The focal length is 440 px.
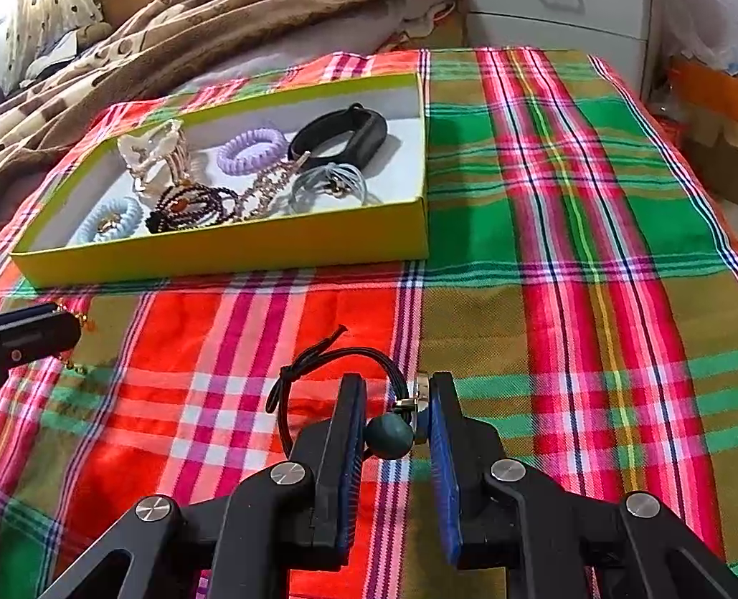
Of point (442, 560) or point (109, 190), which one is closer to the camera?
point (442, 560)

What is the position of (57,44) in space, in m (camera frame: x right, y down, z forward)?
(-1.782, -1.384, 1.696)

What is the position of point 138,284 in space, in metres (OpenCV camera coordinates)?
(-0.131, -0.007, 0.226)

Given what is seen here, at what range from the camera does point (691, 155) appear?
0.84 meters

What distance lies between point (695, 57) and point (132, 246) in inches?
44.88

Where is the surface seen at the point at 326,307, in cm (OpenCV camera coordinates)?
(-1.8, 0.4, 19.2)

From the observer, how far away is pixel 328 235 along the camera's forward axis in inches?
7.54

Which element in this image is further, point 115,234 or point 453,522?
point 115,234

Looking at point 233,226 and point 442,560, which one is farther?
point 233,226

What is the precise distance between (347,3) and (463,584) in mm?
756

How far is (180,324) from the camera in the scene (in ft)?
0.66

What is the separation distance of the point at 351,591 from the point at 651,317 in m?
0.15

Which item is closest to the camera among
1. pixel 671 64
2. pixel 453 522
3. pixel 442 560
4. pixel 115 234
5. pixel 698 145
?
pixel 453 522

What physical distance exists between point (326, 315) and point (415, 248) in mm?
49

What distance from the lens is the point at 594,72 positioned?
31.0 centimetres

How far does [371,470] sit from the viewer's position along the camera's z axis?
0.14 m

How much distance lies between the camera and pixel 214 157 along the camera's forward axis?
0.30 meters

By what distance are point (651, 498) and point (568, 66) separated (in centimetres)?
37.4

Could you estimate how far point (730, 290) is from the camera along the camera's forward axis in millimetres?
152

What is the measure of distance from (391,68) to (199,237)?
244 millimetres

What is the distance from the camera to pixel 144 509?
0.07 meters

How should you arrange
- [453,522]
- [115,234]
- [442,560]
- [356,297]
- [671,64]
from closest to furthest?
[453,522] < [442,560] < [356,297] < [115,234] < [671,64]

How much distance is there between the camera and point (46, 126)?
1.870ft
